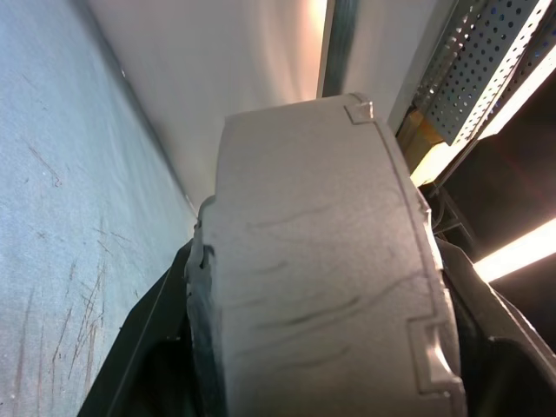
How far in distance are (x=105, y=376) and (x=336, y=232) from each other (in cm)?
4.9

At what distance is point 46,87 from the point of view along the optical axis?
246mm

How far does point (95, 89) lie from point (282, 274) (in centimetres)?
41.6

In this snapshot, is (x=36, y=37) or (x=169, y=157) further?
(x=169, y=157)

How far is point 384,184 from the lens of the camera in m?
0.066

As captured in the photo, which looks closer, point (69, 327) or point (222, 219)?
point (222, 219)

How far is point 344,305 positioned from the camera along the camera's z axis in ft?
0.195

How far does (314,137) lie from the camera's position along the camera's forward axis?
7.3 centimetres

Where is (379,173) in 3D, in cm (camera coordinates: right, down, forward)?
(2.0, -0.7, 6.7)

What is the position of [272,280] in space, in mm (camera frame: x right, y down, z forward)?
(-1, 13, 61)

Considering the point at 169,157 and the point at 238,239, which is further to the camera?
the point at 169,157

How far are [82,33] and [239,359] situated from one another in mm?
502

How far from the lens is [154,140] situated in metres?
0.742

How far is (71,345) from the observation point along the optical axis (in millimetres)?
157

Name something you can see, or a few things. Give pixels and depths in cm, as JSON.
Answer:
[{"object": "housing", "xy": [321, 270], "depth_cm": 6.1}]

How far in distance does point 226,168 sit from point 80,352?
14.8cm

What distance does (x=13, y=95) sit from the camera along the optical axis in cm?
19.4

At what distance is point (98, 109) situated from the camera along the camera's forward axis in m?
0.369
